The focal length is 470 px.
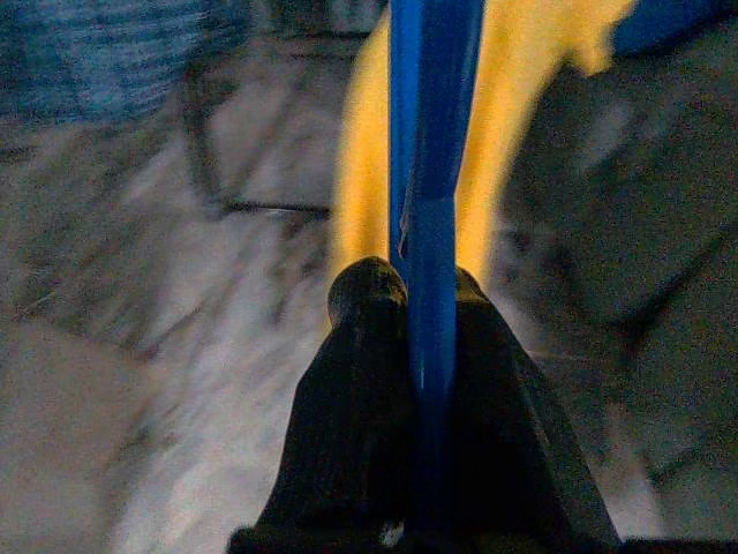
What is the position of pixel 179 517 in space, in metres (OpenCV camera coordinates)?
(-0.274, 0.353, 0.673)

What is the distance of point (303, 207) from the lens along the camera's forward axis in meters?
0.959

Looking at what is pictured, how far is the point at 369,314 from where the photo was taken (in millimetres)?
70

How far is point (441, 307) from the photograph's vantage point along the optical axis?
0.063m

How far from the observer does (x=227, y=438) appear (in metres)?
0.738

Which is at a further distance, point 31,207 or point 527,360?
point 31,207

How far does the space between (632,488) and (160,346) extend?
80.6 centimetres

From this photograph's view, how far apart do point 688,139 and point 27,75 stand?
0.665 m

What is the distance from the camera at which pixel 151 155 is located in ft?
3.501

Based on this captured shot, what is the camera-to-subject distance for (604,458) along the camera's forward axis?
2.434 ft

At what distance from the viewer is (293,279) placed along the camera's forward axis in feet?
2.953

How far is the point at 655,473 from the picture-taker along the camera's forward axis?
642 millimetres

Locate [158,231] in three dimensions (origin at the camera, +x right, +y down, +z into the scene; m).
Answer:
(-0.429, -0.086, 0.949)

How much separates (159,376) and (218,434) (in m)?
0.152

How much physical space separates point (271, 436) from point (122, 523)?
0.766 ft

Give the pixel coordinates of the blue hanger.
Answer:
(429, 172)

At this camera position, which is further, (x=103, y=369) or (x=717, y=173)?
(x=103, y=369)
